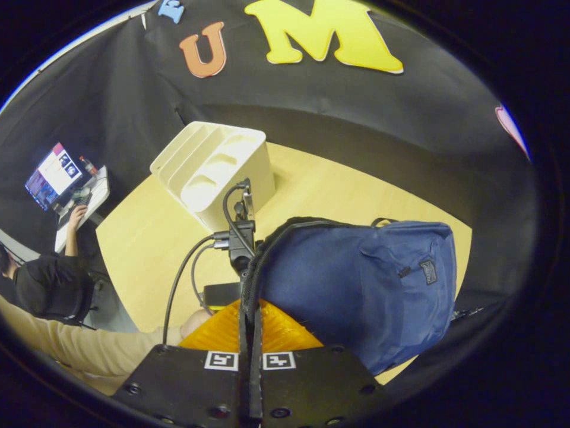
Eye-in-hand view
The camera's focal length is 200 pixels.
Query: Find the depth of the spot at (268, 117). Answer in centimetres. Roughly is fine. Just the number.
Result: 60
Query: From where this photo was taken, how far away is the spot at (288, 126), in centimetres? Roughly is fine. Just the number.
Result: 59
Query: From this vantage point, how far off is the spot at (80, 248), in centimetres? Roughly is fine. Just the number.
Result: 94
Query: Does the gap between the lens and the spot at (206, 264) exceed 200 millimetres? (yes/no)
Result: yes
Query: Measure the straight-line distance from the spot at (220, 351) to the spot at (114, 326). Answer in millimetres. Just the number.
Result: 1625
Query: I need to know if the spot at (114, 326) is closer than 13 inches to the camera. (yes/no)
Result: no
